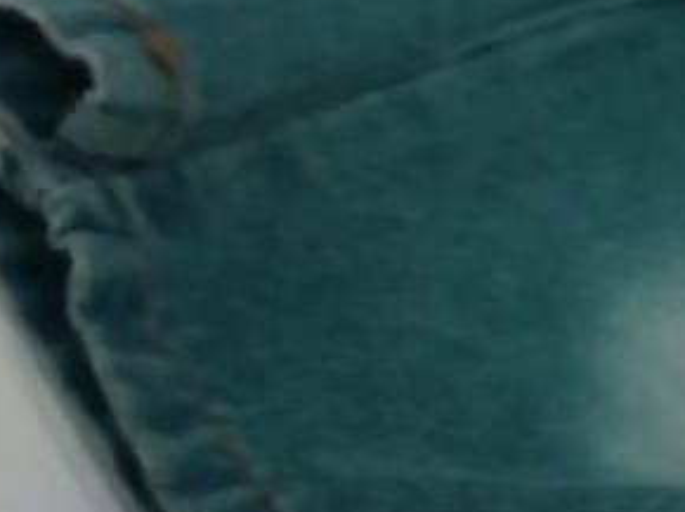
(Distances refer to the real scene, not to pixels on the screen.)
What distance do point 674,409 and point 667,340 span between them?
0.017 meters

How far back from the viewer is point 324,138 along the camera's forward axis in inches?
10.63

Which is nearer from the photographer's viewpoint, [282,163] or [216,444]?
[216,444]

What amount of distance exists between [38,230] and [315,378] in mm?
51

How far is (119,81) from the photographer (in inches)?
8.77

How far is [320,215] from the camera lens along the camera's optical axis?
259 millimetres

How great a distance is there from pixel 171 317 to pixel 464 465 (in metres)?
0.054

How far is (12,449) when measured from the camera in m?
0.208

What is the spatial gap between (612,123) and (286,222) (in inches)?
3.66

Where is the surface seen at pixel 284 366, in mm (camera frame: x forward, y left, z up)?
(236, 10, -18)

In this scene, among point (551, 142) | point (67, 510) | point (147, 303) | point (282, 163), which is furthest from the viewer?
point (551, 142)

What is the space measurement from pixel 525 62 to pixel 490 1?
0.034 m

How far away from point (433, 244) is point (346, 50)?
0.040 m

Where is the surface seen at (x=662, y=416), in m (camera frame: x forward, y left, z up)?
(0.268, -0.060, -0.030)

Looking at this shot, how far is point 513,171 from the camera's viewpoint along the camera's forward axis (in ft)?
0.951

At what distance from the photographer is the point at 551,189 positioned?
0.292 meters

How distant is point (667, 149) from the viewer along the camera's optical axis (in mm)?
318

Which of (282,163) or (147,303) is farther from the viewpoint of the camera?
(282,163)

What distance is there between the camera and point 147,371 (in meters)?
0.224

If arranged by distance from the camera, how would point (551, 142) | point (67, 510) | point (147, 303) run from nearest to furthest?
1. point (67, 510)
2. point (147, 303)
3. point (551, 142)

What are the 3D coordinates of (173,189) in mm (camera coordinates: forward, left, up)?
(247, 29, 11)

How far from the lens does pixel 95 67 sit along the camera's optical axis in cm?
22.1
